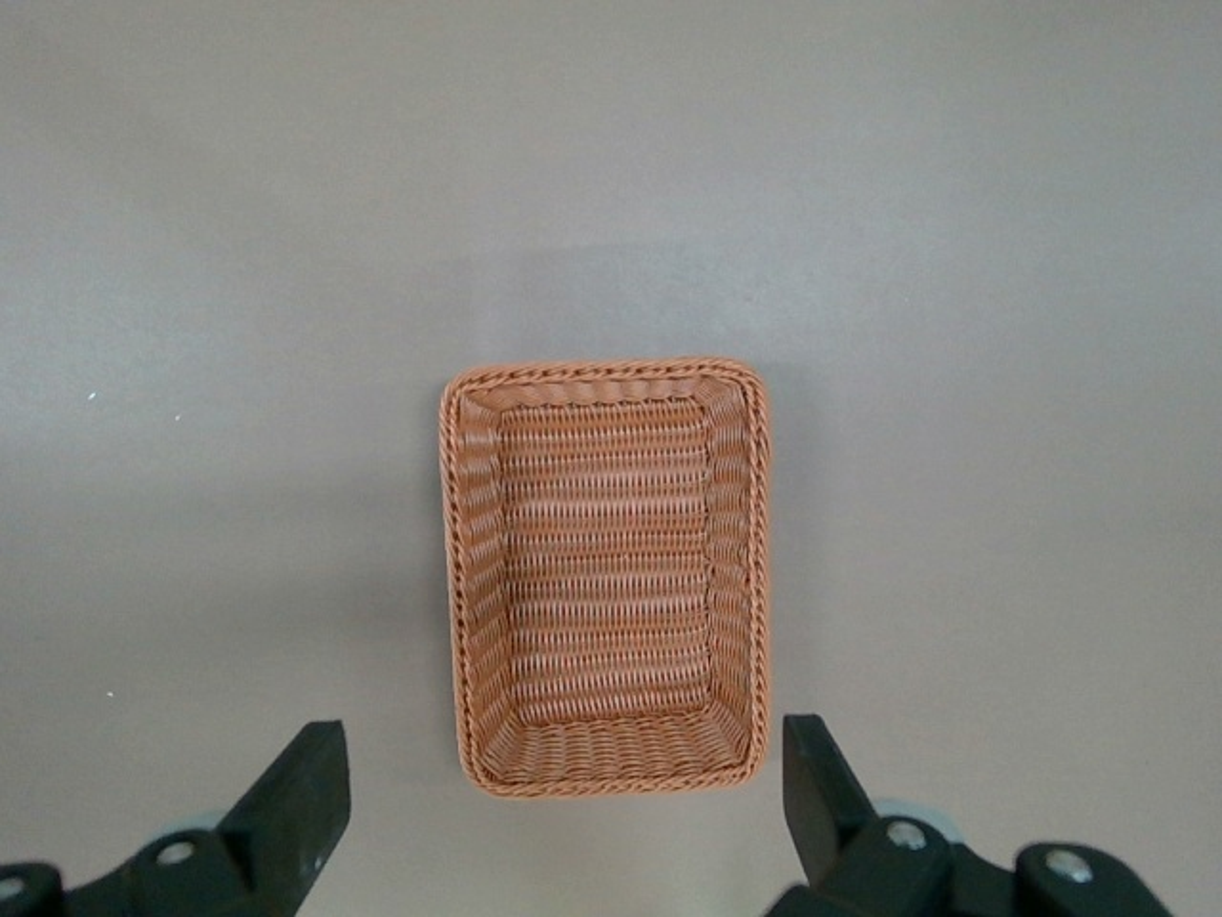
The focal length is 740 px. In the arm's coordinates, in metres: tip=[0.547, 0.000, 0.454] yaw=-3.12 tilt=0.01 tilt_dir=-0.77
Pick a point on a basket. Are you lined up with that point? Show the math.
Basket: at (604, 486)
Where the gripper would land: (599, 474)
Error right in the image ≈ 0.003 m
Error up in the image ≈ -0.010 m
Image right, in the arm's axes = (cos(yaw), sin(yaw)) = (cos(-3.12), sin(-3.12)) = (-1.000, -0.022)
Image up, in the arm's axes = (-sin(yaw), cos(yaw)) = (0.022, -1.000)
Move = error right × image right + error up × image up = 0.003 × (-1.000, -0.022) + (-0.010) × (0.022, -1.000) = (-0.003, 0.010) m
New position = tip + move = (0.547, 0.000) + (-0.003, 0.010) = (0.544, 0.010) m
Length of the move = √((-0.003)² + 0.010²) = 0.010 m
Lined up (within 0.02 m)? 0.010 < 0.02, so yes
